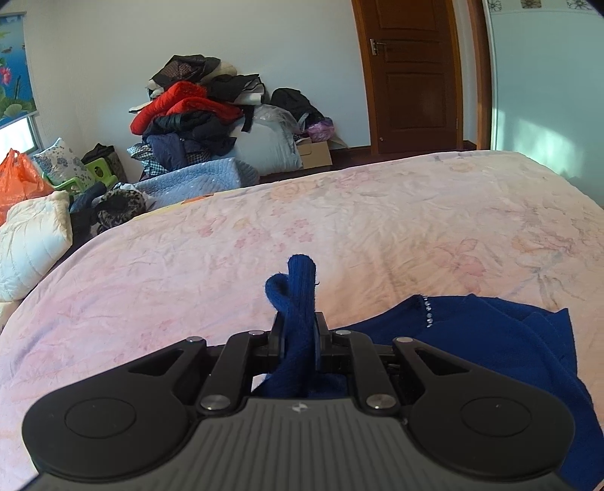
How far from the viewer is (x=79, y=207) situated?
2.575 feet

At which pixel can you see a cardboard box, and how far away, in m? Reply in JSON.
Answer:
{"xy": [315, 153], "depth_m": 1.829}

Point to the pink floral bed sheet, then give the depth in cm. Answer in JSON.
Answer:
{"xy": [227, 246], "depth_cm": 43.8}

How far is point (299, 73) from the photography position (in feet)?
6.113

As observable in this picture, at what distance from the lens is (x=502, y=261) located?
0.302 m

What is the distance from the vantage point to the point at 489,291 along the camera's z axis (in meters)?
0.272

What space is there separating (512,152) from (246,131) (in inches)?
58.88

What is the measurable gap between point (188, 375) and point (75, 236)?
2.436ft

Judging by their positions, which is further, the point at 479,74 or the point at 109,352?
the point at 479,74

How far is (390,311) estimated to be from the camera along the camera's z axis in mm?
280

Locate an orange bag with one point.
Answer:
(19, 178)

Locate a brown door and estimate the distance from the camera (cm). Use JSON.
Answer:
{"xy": [415, 72], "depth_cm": 182.1}

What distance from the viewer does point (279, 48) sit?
1.741m

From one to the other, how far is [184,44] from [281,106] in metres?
0.999

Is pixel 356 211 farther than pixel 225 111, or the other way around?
pixel 225 111

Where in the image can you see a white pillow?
(30,246)

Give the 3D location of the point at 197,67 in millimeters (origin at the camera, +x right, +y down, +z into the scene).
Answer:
(-627, -1135, 1401)

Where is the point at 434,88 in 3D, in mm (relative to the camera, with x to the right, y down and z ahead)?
(1138, -1361, 1896)

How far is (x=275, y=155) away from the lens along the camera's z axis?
170.6 cm

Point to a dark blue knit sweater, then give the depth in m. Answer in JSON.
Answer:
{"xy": [472, 340], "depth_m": 0.220}

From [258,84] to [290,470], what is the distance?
2.175 m

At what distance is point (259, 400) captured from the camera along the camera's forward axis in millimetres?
60

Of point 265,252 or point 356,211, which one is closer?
point 265,252
